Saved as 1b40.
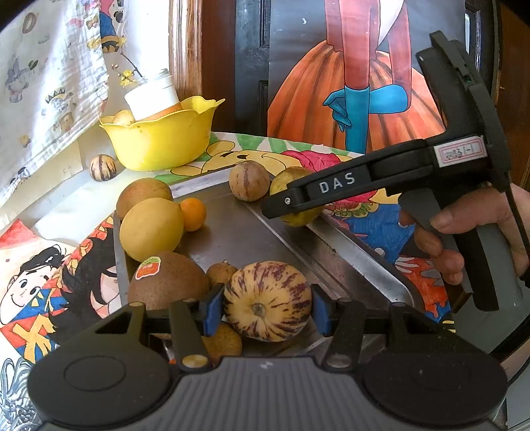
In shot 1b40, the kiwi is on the left.
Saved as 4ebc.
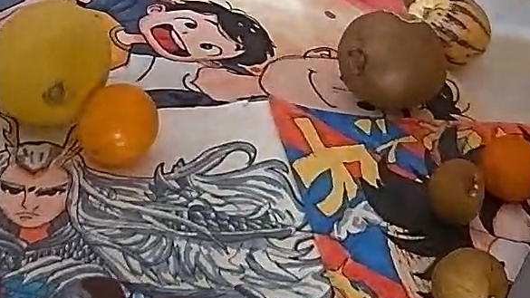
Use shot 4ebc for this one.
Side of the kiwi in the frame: right.
